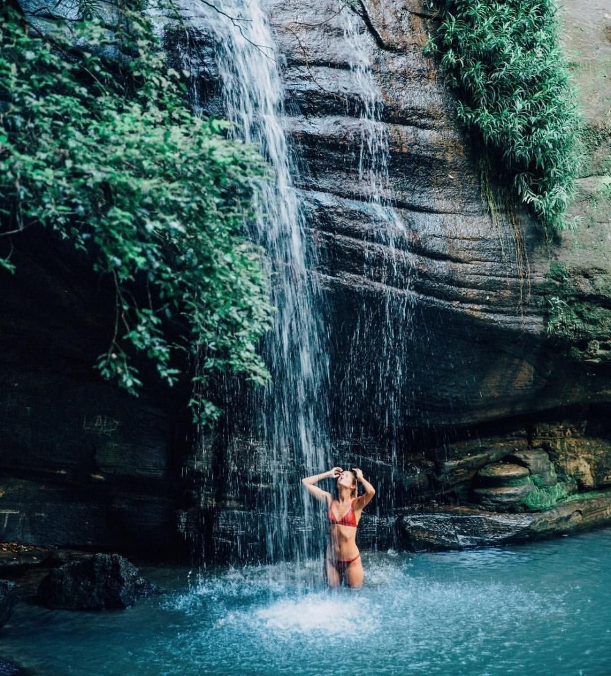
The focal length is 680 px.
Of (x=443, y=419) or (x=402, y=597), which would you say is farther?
(x=443, y=419)

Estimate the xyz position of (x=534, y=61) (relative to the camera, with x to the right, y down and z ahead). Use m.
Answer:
(3.22, -3.89, 9.56)

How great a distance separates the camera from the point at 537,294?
9.50 m

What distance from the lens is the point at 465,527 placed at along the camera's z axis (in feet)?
31.8

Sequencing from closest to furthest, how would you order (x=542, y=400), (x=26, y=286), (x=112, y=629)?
(x=112, y=629) < (x=26, y=286) < (x=542, y=400)

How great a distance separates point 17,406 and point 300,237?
469 cm

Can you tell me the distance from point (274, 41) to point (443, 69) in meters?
2.48

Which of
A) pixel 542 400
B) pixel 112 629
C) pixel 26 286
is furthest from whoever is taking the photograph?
pixel 542 400

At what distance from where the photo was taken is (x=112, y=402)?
9.54 meters

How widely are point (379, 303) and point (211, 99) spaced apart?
3311 mm

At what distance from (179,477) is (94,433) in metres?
1.36

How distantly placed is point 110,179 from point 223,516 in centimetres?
563

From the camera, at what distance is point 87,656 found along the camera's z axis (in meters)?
6.12

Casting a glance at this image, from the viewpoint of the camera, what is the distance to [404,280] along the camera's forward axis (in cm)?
880

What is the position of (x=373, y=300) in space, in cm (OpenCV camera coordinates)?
(87, -49, 875)

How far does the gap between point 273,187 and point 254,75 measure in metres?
1.58

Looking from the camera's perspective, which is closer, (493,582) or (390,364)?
(493,582)

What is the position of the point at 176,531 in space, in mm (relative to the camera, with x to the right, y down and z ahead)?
(-1745, 2615, 9195)

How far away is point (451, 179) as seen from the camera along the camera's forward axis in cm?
930

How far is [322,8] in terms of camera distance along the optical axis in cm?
927

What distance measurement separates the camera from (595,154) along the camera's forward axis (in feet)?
34.5

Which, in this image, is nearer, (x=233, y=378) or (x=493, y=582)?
(x=493, y=582)

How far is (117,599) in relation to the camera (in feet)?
24.4
